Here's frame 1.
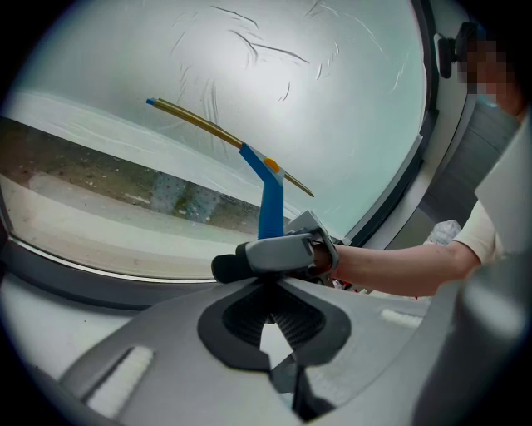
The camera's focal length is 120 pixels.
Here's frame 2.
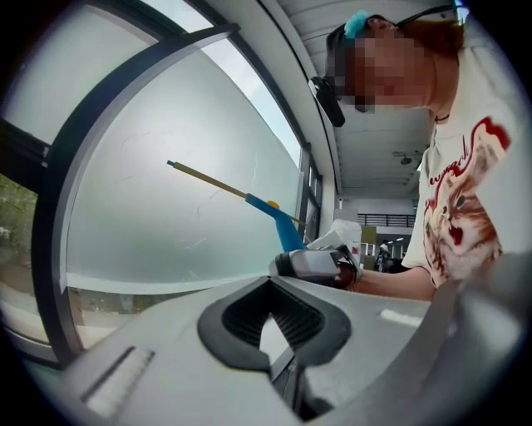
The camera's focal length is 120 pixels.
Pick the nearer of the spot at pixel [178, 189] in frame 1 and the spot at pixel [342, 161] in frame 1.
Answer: The spot at pixel [178, 189] in frame 1
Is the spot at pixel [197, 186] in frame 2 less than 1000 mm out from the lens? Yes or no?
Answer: Yes
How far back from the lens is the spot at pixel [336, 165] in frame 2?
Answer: 2156 mm
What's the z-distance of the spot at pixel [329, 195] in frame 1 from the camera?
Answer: 389 mm
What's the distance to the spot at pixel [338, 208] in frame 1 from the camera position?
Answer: 494 mm
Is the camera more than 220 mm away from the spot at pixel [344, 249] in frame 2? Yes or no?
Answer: No
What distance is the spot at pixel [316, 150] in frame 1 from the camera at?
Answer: 243 mm
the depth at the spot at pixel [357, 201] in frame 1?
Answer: 568 mm
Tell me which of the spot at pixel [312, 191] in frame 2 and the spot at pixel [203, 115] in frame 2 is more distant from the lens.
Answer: The spot at pixel [312, 191] in frame 2
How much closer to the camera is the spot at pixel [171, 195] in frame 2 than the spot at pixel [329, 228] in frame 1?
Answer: 158 mm
